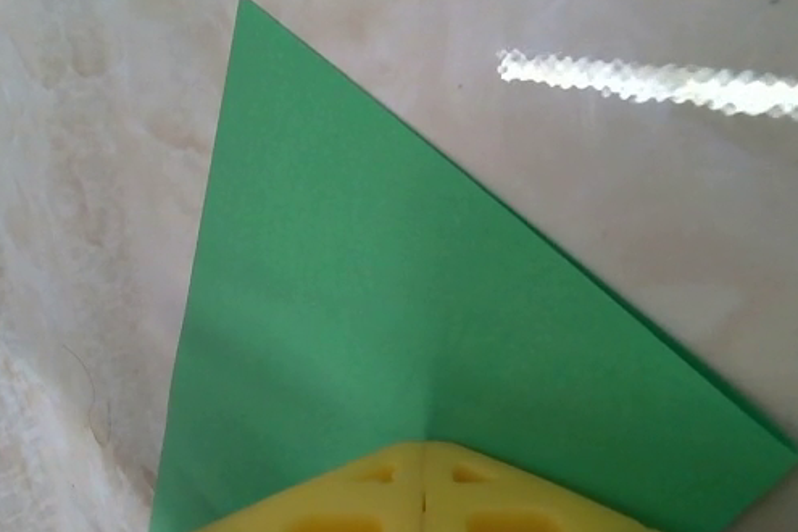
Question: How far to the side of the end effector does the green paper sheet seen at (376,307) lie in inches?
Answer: Left by 0.3 inches

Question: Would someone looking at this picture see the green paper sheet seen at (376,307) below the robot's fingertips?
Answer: No

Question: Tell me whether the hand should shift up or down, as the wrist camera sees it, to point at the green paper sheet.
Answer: Up

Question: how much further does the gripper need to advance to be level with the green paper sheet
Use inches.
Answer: About 0.5 inches

